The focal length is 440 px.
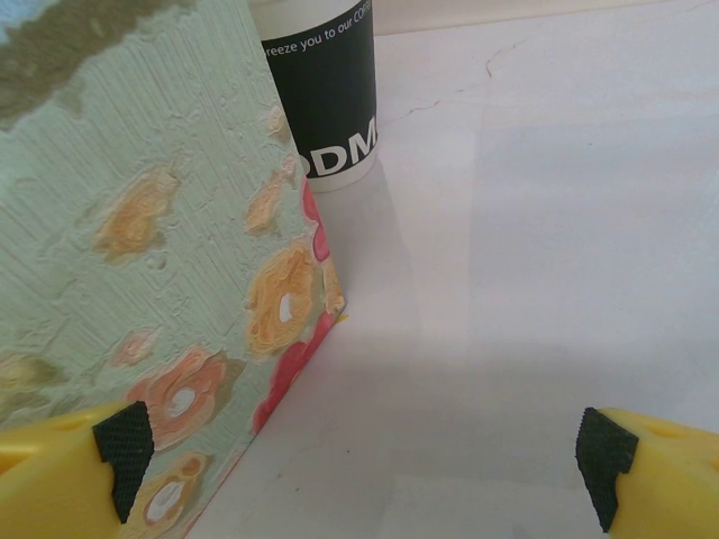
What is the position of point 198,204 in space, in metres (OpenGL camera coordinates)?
(-0.039, 0.016, -0.109)

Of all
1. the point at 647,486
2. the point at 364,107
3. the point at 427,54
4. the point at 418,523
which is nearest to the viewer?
the point at 647,486

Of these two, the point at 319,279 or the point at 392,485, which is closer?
the point at 392,485

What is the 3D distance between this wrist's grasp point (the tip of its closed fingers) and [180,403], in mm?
60

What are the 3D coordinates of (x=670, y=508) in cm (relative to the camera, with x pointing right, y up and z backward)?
(4.8, -3.7, -6.8)

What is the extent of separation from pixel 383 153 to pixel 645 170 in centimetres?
14.1

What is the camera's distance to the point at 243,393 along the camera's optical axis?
151mm

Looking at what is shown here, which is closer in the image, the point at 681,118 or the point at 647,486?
the point at 647,486

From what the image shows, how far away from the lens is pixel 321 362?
0.19 metres

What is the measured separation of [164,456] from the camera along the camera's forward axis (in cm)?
12.7

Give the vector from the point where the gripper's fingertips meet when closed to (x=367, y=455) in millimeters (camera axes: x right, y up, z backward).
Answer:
(2, -33, -65)

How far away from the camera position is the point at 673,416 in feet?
0.49

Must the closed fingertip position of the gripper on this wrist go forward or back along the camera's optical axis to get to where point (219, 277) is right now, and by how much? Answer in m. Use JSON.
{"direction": "forward", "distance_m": 0.029}

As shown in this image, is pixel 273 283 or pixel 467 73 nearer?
pixel 273 283

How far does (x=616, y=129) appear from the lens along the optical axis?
0.25 metres

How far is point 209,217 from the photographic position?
0.11 m

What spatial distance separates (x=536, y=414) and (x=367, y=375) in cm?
6.4

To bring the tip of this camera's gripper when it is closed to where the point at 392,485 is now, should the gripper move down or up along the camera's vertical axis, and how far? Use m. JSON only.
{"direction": "down", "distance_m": 0.041}

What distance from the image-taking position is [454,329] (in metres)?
0.18

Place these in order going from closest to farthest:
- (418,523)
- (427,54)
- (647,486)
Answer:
(647,486) → (418,523) → (427,54)

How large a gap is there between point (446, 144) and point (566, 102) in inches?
3.22

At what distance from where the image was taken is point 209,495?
6.17 inches

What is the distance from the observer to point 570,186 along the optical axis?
226 millimetres

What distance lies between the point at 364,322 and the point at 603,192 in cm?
13.8

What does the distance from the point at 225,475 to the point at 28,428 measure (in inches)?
3.80

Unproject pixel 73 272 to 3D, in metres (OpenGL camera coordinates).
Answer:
(-0.056, -0.001, -0.087)

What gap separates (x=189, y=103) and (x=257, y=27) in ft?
0.32
